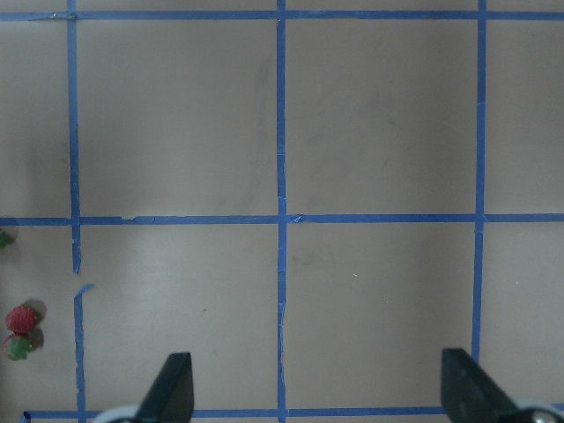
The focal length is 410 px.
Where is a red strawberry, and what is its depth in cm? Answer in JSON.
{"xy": [22, 317], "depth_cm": 46.8}
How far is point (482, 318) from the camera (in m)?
0.494
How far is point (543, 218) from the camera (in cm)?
48.9
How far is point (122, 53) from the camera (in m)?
0.475
